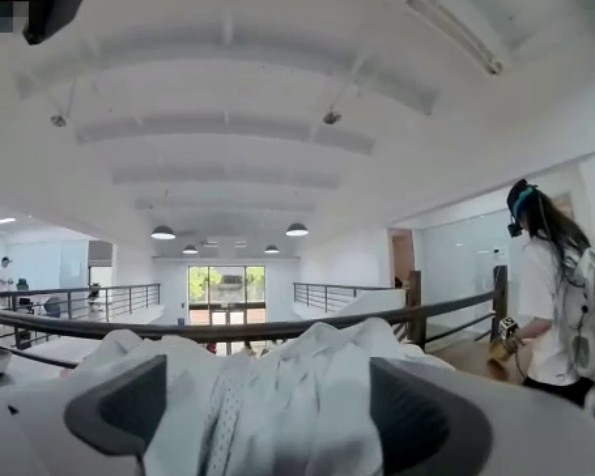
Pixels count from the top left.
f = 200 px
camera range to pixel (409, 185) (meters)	3.19
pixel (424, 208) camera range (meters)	2.94
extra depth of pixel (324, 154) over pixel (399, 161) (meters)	0.70
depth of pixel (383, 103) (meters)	2.70
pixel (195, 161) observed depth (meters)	3.77
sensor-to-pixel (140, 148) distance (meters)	3.00
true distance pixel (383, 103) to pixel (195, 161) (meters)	3.61
